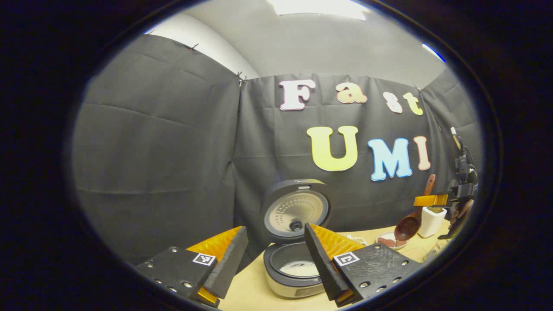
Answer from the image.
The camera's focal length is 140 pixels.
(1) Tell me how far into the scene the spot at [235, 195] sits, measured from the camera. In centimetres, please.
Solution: 97.6
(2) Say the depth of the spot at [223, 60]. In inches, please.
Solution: 61.0
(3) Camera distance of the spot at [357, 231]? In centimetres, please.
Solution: 60.2
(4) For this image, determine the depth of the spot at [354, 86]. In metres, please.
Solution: 0.918
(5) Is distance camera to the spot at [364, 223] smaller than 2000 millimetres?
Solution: Yep.
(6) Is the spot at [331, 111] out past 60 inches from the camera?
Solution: Nope.
